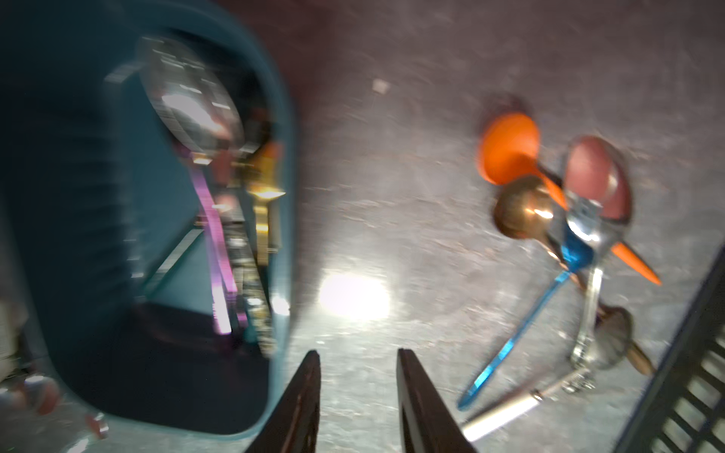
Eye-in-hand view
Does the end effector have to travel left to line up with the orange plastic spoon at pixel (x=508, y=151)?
No
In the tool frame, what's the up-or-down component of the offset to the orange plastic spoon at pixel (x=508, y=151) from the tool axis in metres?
Up: 0.05m
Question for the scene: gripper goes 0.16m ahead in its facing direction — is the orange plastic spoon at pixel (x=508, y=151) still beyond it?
No
